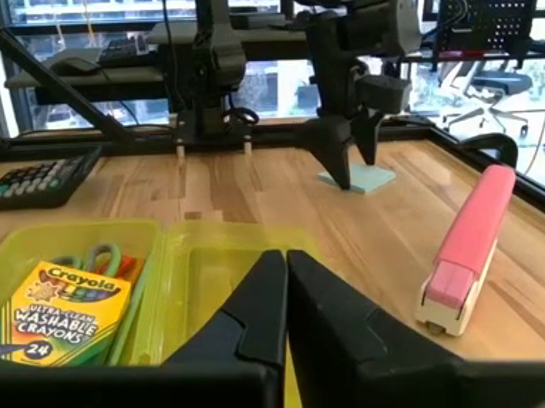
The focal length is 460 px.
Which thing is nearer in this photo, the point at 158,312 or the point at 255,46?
the point at 158,312

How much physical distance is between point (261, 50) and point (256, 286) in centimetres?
101.0

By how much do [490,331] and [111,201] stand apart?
1.439 ft

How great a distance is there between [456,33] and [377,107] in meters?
2.173

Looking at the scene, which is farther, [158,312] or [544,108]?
[544,108]

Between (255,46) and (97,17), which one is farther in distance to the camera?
(97,17)

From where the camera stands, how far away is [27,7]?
3051mm

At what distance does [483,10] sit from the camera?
2.386 m

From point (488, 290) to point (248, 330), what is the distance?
0.402 meters

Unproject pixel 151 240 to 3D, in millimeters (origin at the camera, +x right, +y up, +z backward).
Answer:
(-118, -36, -443)

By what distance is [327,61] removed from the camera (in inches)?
22.79

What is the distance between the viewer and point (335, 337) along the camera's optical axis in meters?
0.067

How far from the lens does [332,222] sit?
0.529 metres

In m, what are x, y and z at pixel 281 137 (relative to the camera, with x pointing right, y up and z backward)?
(0.014, 0.115, -0.784)

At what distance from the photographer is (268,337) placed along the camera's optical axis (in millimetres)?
65

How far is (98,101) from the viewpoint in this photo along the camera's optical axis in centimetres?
108.3

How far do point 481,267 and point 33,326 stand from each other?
1.050 feet

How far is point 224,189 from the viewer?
0.608 meters

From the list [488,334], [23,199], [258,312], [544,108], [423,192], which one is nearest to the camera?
[258,312]

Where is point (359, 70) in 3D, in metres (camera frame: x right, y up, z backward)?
(0.110, 0.170, -0.585)

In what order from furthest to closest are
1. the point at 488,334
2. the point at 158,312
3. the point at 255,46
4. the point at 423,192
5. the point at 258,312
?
the point at 255,46, the point at 423,192, the point at 488,334, the point at 158,312, the point at 258,312

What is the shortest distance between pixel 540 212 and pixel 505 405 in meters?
0.599

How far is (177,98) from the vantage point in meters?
1.081
